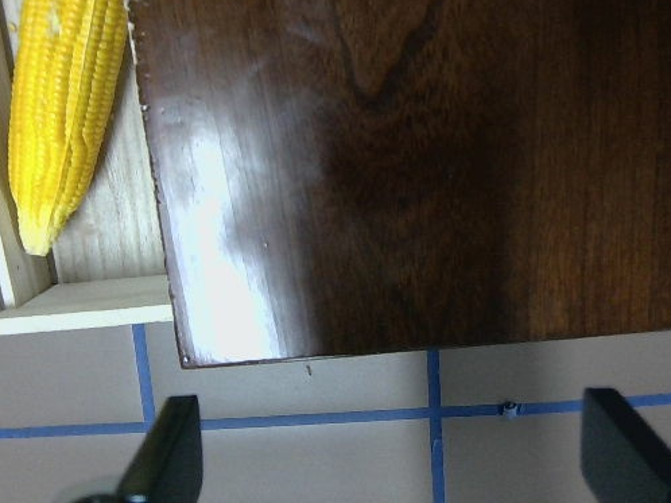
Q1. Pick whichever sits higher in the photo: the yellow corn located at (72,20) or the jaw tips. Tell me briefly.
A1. The yellow corn located at (72,20) is higher in the photo.

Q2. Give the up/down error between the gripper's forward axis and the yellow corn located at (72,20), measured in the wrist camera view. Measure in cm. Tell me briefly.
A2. Target offset 11.9 centimetres up.

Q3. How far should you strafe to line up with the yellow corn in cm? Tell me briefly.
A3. 14.5 centimetres to the left, more or less.

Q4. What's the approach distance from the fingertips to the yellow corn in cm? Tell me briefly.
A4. 16.1 centimetres more.

